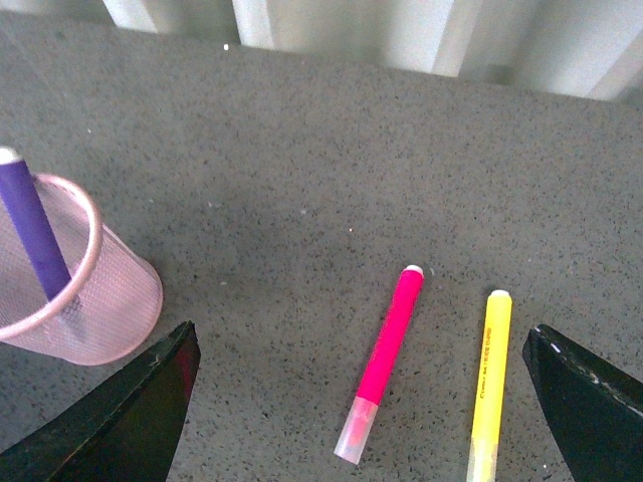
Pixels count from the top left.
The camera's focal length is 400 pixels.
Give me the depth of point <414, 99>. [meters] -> 0.367 m.
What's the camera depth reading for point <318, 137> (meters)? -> 0.347 m.
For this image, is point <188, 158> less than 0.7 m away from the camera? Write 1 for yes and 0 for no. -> 1
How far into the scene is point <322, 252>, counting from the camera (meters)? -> 0.297 m.
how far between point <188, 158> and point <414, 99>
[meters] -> 0.209 m.
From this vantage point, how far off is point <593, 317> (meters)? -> 0.273 m.
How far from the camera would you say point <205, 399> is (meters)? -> 0.252 m.
